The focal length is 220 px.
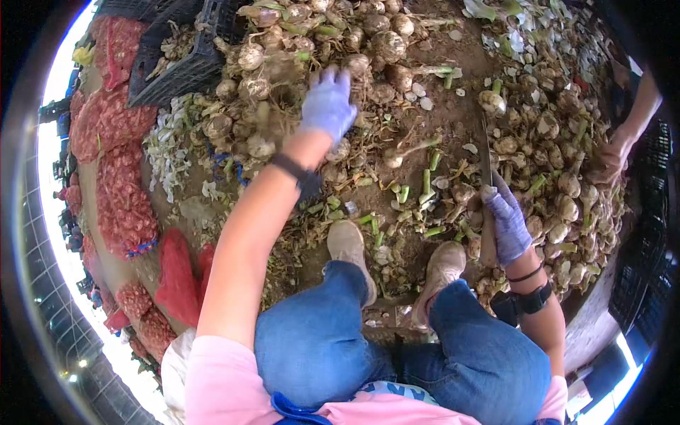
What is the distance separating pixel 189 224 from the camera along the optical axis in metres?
0.712

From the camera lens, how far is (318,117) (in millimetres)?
296

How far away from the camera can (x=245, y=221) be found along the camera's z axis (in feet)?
0.797

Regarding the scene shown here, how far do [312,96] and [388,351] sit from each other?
50.8 cm

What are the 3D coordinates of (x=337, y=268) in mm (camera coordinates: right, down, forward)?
(-25, 116, 427)

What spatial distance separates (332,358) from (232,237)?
17.5 cm

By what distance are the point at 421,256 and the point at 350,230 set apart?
0.672 ft

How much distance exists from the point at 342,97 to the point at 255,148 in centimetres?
22.1

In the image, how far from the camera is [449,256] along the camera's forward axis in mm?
484

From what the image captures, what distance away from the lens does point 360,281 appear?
1.459 feet

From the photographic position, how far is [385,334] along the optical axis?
0.446 metres

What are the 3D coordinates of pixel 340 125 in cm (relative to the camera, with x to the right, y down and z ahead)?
(-1.4, -12.4, 30.1)

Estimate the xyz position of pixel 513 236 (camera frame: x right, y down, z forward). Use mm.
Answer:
(219, 35, 227)

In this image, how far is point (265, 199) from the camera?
0.839 feet

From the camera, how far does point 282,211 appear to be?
277 mm

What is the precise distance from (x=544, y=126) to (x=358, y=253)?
524mm

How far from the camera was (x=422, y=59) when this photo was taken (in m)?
0.388

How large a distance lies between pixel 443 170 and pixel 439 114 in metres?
0.131
